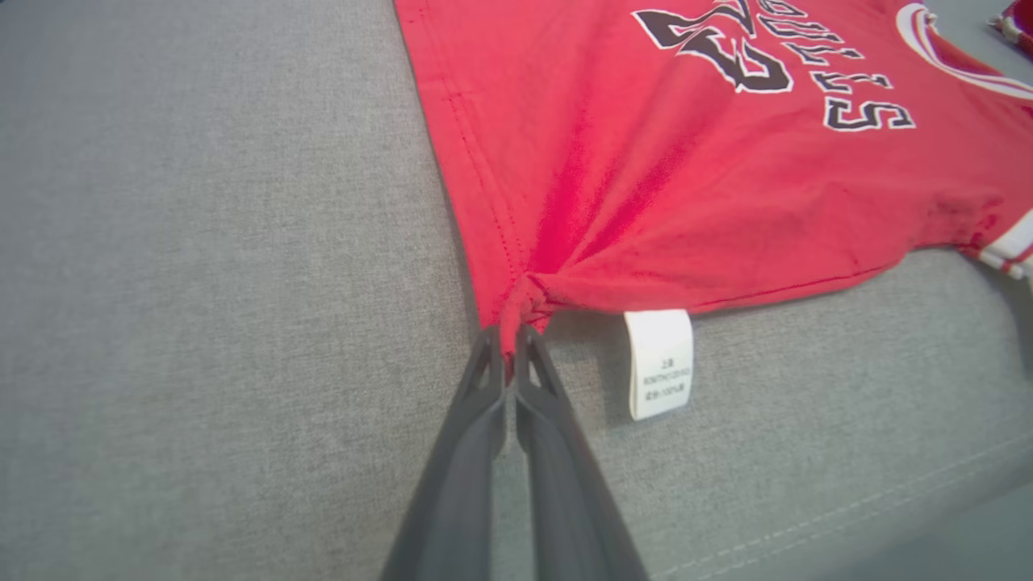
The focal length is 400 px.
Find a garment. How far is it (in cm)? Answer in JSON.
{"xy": [708, 154], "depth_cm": 17.3}
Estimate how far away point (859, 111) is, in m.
0.210
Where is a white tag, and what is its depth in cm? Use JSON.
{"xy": [658, 328], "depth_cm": 12.0}
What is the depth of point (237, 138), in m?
0.160
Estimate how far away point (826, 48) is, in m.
0.242
